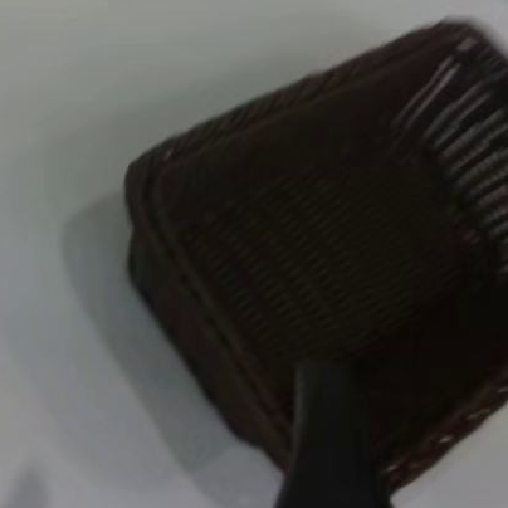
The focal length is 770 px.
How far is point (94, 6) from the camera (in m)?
0.530
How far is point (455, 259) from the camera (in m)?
0.549
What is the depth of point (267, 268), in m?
0.492
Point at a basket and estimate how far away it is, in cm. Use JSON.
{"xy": [380, 220], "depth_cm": 54.0}
